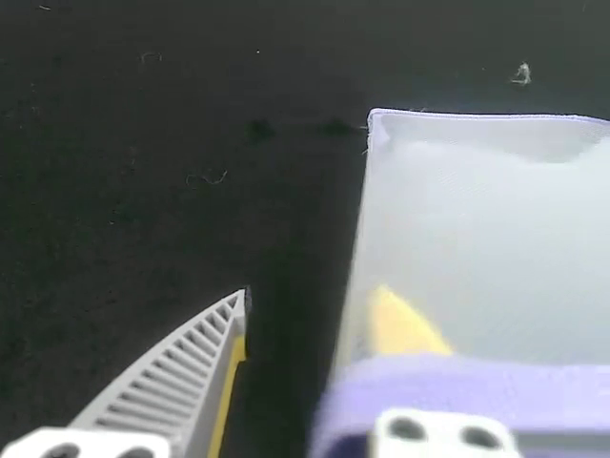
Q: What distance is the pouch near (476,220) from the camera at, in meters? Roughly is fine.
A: Maybe 0.21 meters.
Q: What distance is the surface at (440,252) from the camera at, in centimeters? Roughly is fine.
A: I'd estimate 20 centimeters.
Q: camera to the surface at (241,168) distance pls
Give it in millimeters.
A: 225 millimeters, roughly.
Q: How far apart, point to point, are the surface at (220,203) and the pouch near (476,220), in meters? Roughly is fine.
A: The distance is about 0.13 meters.
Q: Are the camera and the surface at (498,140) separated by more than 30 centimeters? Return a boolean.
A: False
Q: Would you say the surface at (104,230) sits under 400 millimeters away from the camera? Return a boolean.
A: True
